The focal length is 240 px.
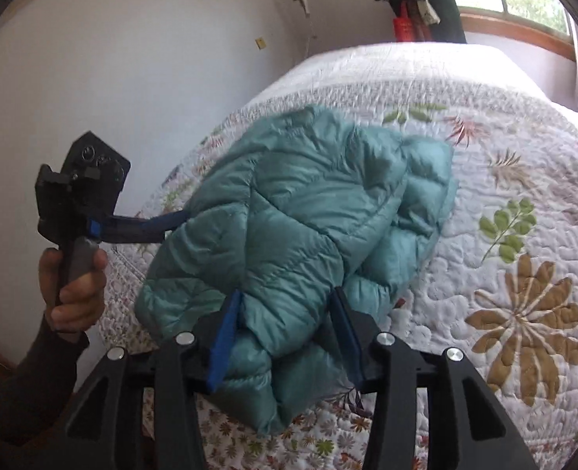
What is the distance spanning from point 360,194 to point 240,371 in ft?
0.404

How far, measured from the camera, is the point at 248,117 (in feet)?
1.943

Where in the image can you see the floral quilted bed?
[501,154]

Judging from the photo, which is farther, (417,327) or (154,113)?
(154,113)

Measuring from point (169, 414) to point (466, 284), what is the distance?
0.724 feet

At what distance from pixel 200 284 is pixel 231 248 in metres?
0.032

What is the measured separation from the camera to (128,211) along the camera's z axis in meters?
0.939

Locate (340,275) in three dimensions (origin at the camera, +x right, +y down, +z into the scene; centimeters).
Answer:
(2.8, 2.2, 12.7)

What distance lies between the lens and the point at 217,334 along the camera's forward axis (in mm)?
84

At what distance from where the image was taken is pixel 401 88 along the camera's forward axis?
43.4 cm

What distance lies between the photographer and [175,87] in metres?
0.957

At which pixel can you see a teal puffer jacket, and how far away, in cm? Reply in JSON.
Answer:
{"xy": [304, 213], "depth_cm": 13.9}

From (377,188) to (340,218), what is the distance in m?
0.038

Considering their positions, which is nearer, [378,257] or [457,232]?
[378,257]

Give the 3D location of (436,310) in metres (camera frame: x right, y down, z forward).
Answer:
(0.122, 0.062, 0.164)

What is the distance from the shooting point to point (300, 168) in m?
0.156

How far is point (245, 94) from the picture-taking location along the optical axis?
133.4 centimetres

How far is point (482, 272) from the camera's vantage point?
16.2 cm

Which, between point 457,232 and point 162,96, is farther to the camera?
point 162,96

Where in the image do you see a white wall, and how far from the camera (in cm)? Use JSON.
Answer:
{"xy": [128, 76], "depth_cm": 73.4}
